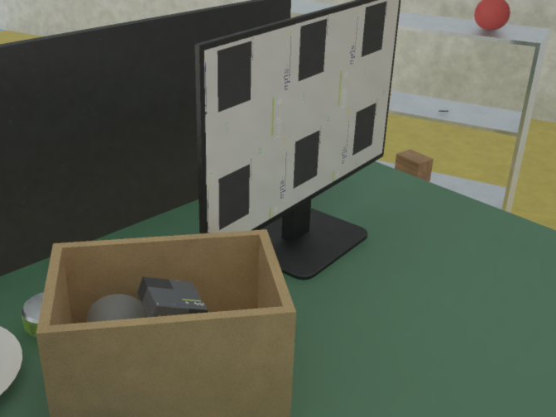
The box at <170, 297> or the monitor at <293, 126>: which one is farther away from the camera?
A) the monitor
B) the box

A) the monitor

The surface at <139, 50> or the surface at <283, 303>: which one is farther away from the camera?
A) the surface at <283, 303>
B) the surface at <139, 50>

B) the surface at <139, 50>

The surface at <371, 8> or the surface at <224, 355>: which one is farther away from the camera?
A) the surface at <371, 8>
B) the surface at <224, 355>

A) the surface at <371, 8>

The surface at <165, 227> or the surface at <98, 329>: which one is farther away from the camera?
A) the surface at <165, 227>
B) the surface at <98, 329>

A) the surface at <165, 227>

If I'm looking through this camera, how far away is the surface at <385, 115>?
A) 77.7 centimeters
B) 43.1 centimeters
C) 139.8 centimeters

C) 139.8 centimeters

